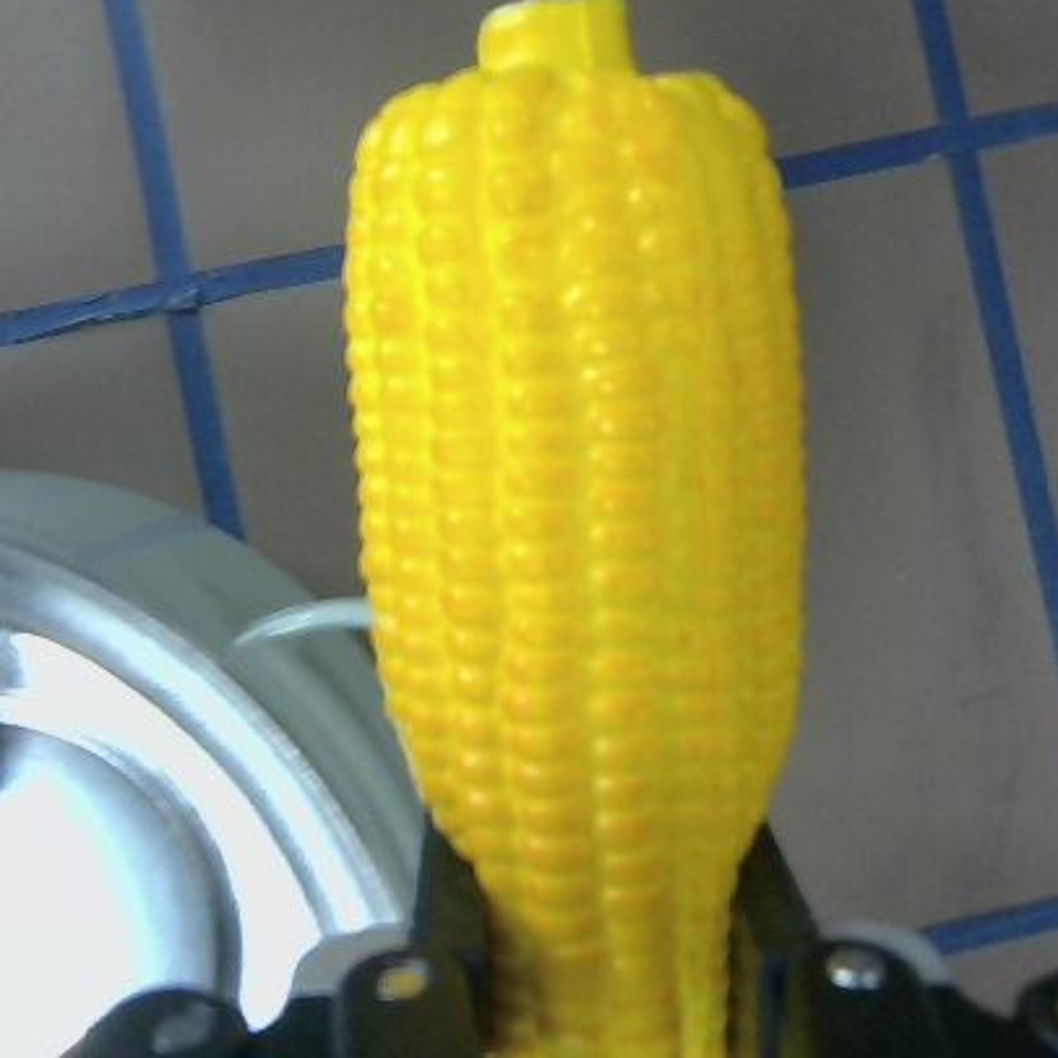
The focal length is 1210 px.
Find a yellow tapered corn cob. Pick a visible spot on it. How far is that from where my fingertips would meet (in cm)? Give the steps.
Where the fingertips would meet: at (593, 872), depth ≈ 16.0 cm
Yellow tapered corn cob: at (577, 321), depth ≈ 11.7 cm
Forward = object depth - fingertip depth = 11.7 - 16.0 = -4.3 cm
Right of the fingertips ≈ -0.5 cm
Down from the fingertips ≈ -6.9 cm
Distance = √(forward² + right² + down²) = √((-4.3)² + (-0.5)² + (-6.9)²) = 8.1 cm
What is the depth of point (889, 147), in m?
0.37
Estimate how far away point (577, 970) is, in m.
0.13
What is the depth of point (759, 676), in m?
0.13
